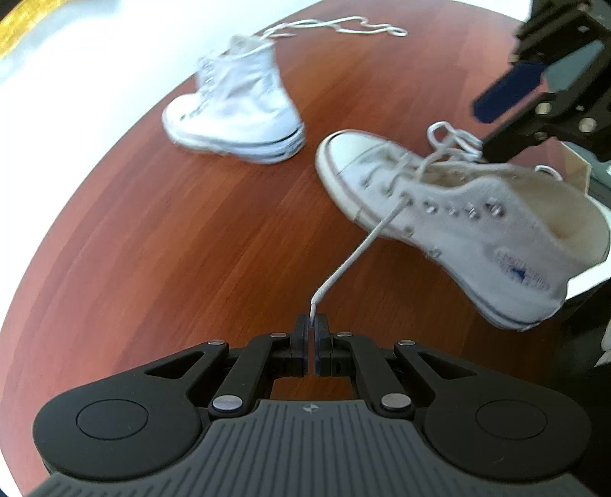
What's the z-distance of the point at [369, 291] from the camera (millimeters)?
around 218mm
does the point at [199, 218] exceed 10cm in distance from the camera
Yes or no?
yes
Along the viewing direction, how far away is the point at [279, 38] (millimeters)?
around 527mm
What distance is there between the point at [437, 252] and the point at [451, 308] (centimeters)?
around 5.4cm
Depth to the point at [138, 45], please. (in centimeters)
around 36.0cm
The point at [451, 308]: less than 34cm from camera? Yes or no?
yes
